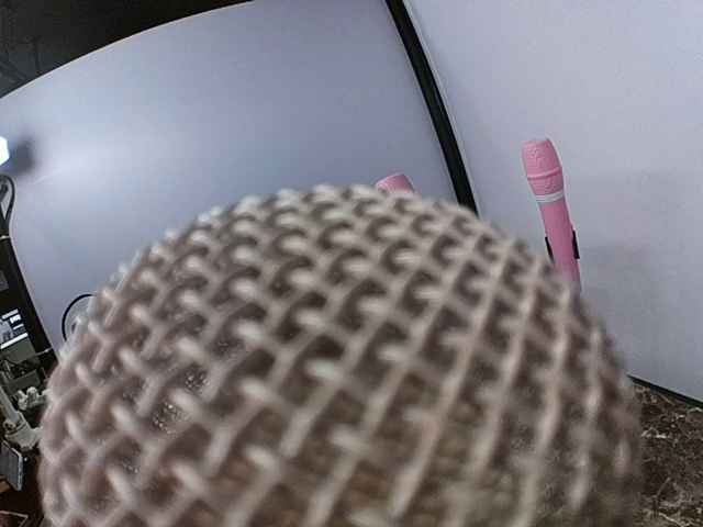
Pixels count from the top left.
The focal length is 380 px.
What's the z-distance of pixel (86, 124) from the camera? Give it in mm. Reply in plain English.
Maybe 612mm.
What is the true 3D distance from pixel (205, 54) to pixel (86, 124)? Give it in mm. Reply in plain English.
289mm
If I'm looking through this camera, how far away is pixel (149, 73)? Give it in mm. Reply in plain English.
Around 640mm.
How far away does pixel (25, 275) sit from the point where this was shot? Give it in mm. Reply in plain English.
Roughly 599mm from the viewpoint.
